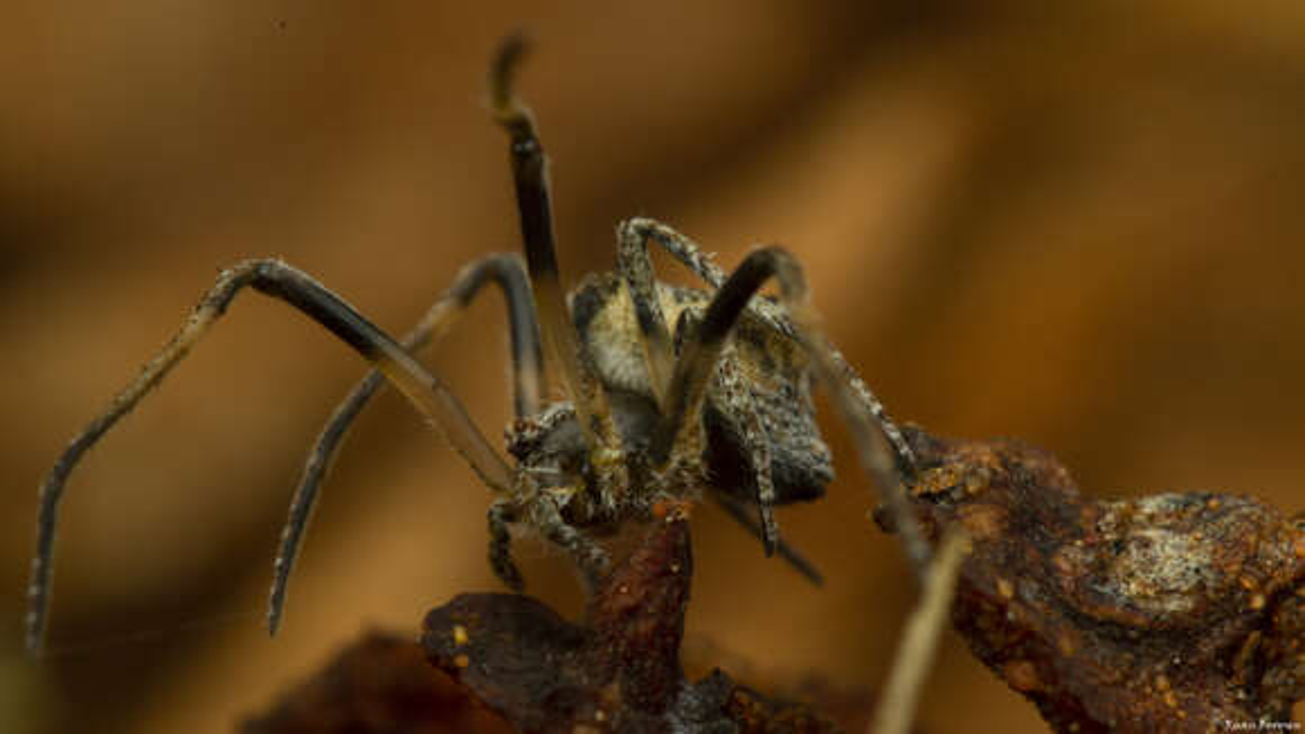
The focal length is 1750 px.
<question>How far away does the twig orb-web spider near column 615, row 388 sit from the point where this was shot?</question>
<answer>0.032 meters</answer>
